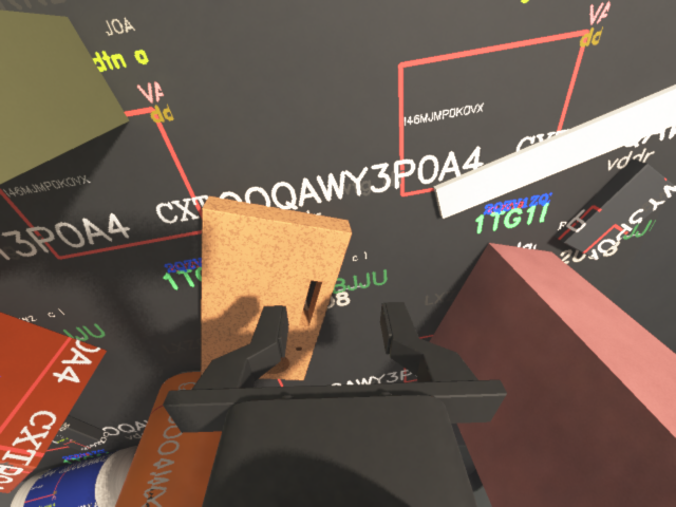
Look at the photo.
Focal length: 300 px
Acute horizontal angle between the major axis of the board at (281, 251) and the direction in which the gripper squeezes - 75°
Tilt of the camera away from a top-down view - 36°
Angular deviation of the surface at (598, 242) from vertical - 90°
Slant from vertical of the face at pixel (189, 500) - 0°
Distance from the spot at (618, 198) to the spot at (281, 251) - 8 inches
